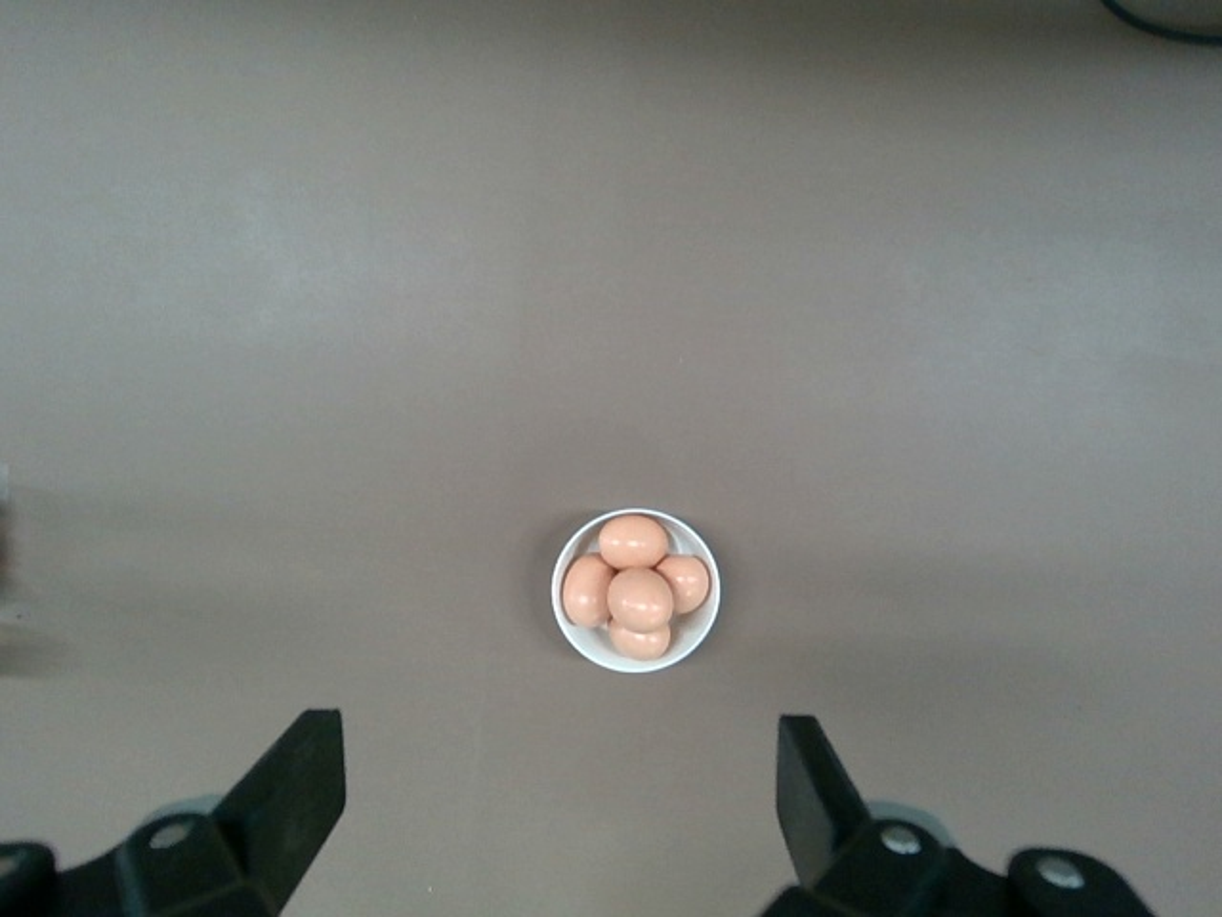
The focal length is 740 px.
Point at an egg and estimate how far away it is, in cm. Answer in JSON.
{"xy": [631, 539], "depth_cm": 52.2}
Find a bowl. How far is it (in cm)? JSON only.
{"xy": [592, 640], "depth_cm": 53.9}
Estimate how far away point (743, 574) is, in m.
0.572
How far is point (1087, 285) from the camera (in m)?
0.549
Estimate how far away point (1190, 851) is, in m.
0.599
